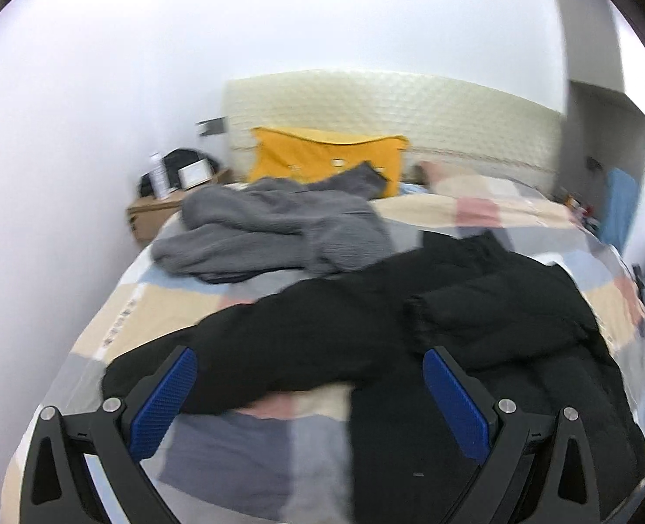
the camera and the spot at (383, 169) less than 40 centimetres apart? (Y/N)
N
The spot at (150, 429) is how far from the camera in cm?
6.1 centimetres
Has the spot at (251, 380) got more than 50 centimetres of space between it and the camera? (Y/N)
N
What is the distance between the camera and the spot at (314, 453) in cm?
25.4 centimetres
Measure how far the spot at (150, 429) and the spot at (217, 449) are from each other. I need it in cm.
28.1 centimetres
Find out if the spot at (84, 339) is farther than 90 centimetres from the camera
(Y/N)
N
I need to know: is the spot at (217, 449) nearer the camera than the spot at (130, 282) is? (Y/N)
Y
